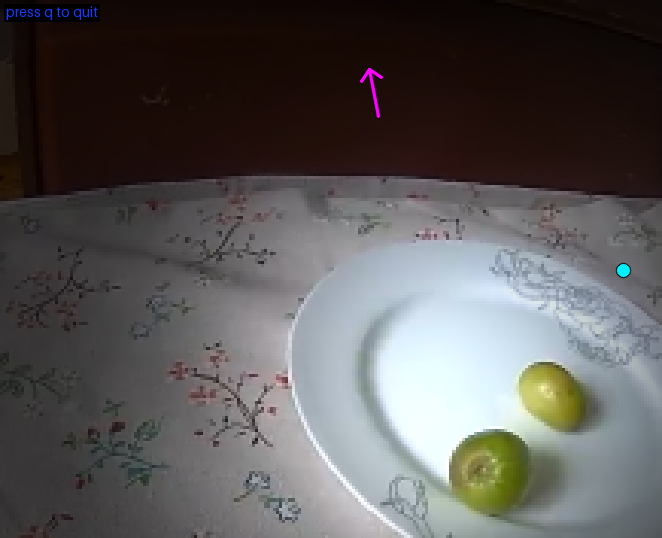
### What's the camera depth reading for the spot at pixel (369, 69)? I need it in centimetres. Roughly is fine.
It's roughly 34 cm from the lens.

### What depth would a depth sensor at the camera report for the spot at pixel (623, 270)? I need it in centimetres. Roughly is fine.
That's 37 cm.

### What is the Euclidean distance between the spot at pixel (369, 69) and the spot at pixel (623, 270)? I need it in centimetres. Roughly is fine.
Somewhere around 19 cm.

